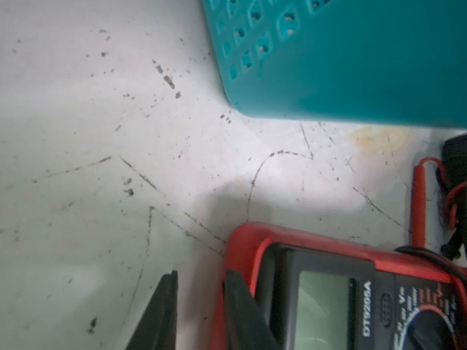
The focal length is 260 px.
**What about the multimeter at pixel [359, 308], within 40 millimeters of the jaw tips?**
No.

